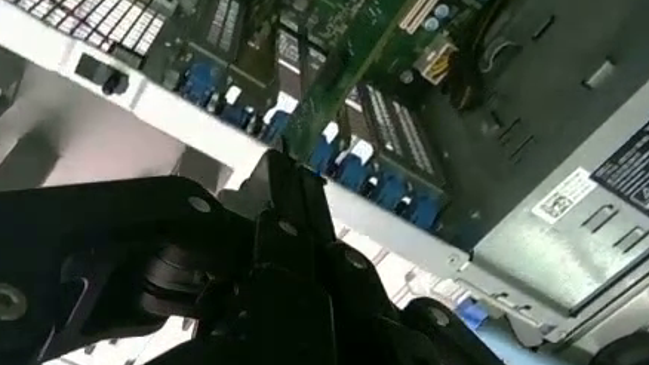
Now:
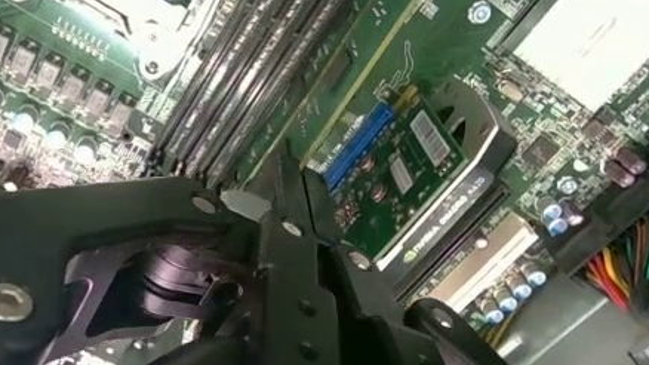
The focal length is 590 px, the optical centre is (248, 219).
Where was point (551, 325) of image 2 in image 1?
out of view
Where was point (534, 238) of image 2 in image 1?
out of view
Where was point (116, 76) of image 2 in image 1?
out of view
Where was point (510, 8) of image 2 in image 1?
out of view
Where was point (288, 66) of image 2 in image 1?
out of view
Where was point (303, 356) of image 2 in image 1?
on the gripper
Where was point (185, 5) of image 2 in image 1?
out of view
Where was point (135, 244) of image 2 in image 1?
on the gripper
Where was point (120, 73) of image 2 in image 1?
out of view
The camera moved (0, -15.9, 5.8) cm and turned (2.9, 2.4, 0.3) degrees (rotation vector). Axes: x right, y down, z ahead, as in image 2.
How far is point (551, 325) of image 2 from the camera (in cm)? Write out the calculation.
Same point in image 1: out of view, so can't triangulate
Depth ≈ 26.9 cm
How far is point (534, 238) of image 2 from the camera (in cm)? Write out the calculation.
Same point in image 1: out of view, so can't triangulate
Depth ≈ 25.0 cm
